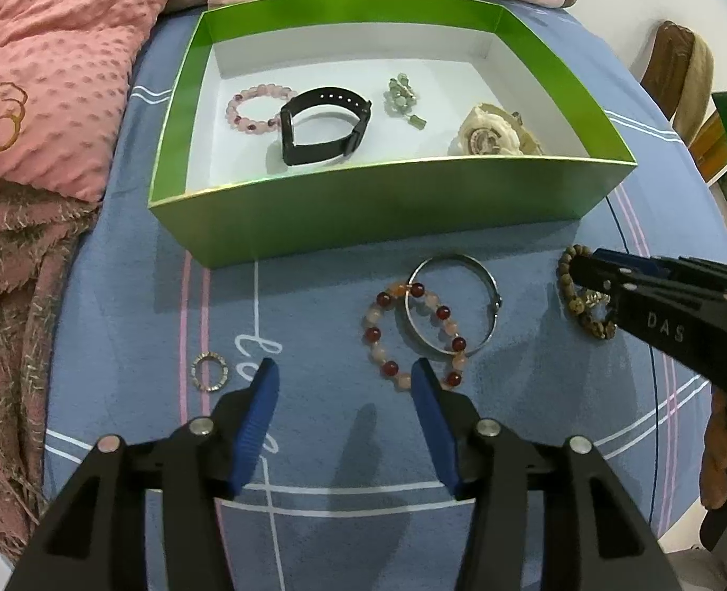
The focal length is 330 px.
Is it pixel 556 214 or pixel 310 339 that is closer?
pixel 310 339

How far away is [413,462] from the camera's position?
0.16 m

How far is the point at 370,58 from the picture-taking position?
245mm

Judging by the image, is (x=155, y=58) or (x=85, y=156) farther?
(x=155, y=58)

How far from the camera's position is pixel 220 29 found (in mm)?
184

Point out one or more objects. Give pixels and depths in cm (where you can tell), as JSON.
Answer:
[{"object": "pink dotted blanket", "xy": [36, 68]}, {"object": "green trinket", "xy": [400, 100], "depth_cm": 21.6}, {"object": "small ring", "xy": [210, 370]}, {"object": "red bead bracelet", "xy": [411, 334]}, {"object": "silver bangle", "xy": [454, 310]}, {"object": "green box", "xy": [395, 210], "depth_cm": 15.8}]

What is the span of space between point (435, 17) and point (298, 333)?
294 millimetres

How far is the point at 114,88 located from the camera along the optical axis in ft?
0.59

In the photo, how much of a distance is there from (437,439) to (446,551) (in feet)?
0.40

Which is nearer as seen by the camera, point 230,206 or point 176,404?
point 230,206

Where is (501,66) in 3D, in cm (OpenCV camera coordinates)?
(14.0, -22.1, 24.0)

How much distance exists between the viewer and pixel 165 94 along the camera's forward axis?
22.5cm

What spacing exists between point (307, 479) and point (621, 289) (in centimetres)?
20.0

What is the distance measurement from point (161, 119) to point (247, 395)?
0.26m

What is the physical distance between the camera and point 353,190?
0.443 ft

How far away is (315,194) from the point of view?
0.13m

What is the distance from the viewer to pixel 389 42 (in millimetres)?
234

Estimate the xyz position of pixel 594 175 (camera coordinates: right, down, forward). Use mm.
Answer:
(141, -70, 150)
